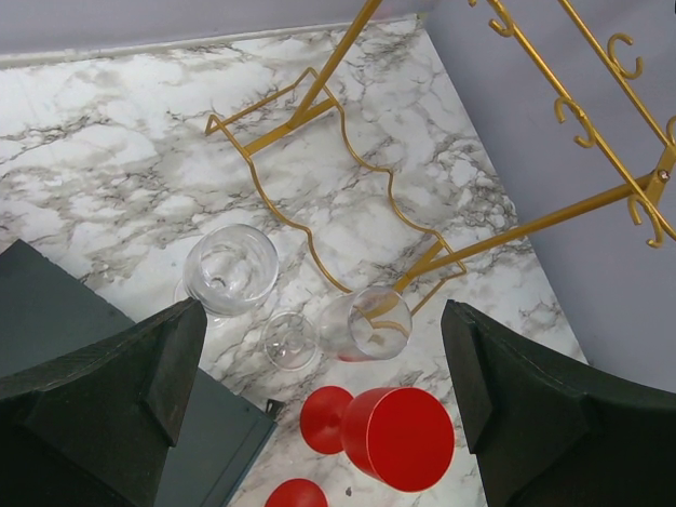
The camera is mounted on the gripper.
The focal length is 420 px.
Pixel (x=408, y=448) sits 34.1 centimeters from the camera.
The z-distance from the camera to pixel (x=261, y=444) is 40.8 centimeters.
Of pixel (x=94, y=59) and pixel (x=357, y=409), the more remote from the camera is pixel (x=94, y=59).
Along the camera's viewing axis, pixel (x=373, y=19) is 67.3 centimeters out.
